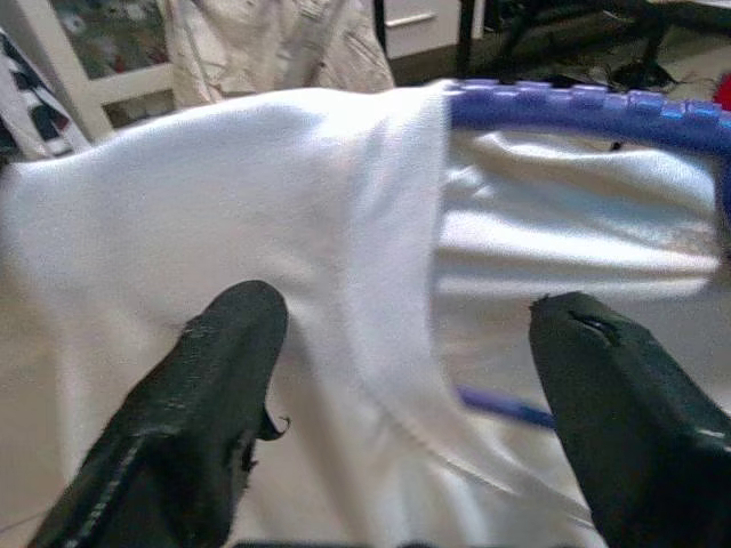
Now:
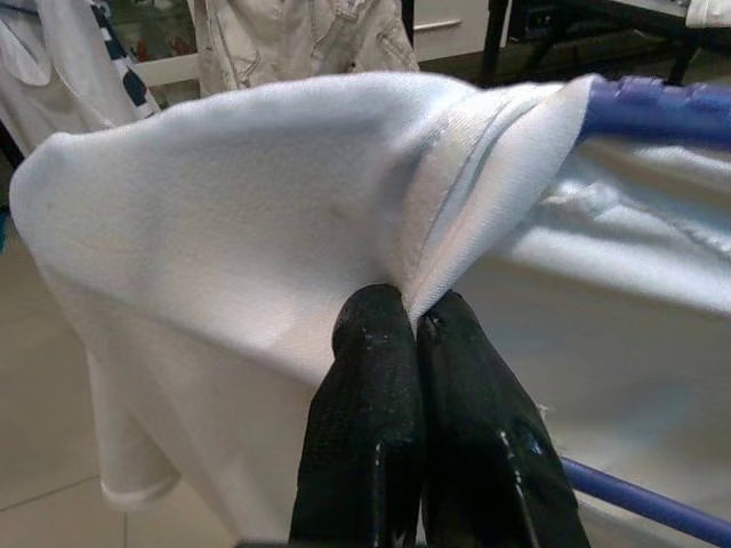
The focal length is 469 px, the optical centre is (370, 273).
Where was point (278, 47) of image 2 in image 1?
[248, 50]
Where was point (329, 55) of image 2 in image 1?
[297, 55]
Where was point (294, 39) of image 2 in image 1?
[264, 41]
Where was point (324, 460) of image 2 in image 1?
on the gripper
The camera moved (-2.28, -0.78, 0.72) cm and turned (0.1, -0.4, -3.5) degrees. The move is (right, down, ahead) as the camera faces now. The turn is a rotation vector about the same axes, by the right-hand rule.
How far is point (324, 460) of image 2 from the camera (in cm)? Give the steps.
Same point in image 1: it moves with the camera, so can't triangulate
Estimated depth ≈ 5.9 cm
